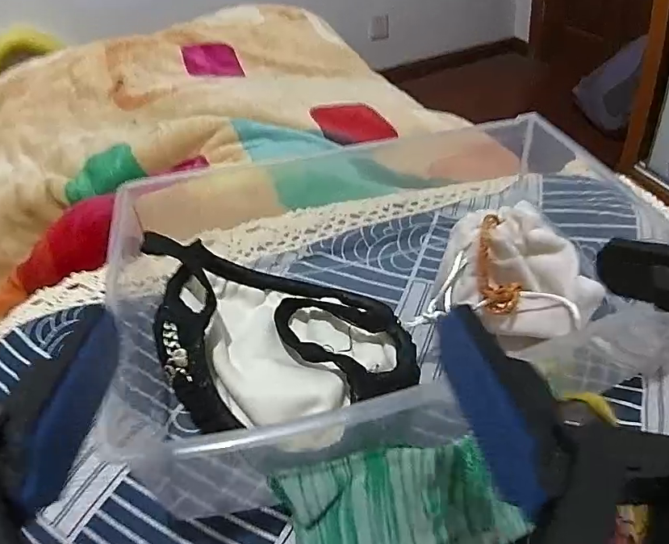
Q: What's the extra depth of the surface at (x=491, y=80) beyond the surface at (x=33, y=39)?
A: 84.8 centimeters.
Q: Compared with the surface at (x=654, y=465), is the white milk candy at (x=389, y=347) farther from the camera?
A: White milk candy not visible.
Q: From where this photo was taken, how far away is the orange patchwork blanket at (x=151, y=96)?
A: 57.9 centimeters.
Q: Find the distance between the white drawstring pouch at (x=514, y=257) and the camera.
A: 21.1 centimeters.
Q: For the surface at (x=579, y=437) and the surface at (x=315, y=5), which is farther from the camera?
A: The surface at (x=315, y=5).
